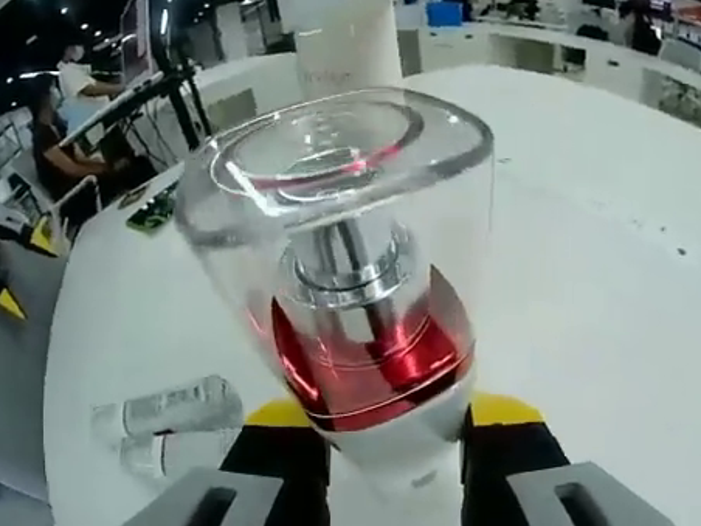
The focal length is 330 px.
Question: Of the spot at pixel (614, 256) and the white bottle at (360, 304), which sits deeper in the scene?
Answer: the spot at pixel (614, 256)

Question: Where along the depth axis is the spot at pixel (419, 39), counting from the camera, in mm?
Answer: around 2390 mm

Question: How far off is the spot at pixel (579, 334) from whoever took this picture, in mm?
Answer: around 169 mm

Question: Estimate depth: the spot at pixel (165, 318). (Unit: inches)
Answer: around 10.1 in

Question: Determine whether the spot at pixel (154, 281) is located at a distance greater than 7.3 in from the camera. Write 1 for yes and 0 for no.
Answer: 1

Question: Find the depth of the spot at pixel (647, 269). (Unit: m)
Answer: around 0.184 m

